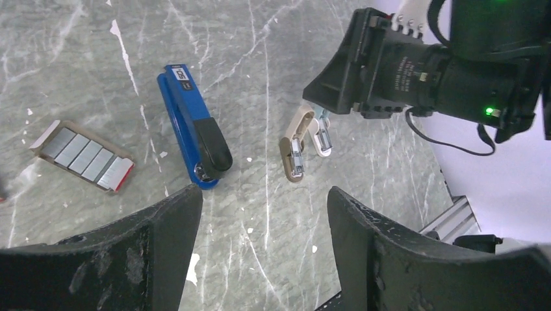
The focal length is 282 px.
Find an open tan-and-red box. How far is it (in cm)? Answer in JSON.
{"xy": [80, 156], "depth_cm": 27.7}
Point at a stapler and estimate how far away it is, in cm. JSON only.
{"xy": [194, 136], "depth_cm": 30.3}
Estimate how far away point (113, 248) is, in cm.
6.9
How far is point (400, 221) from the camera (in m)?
0.53
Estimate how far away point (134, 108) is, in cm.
32.3
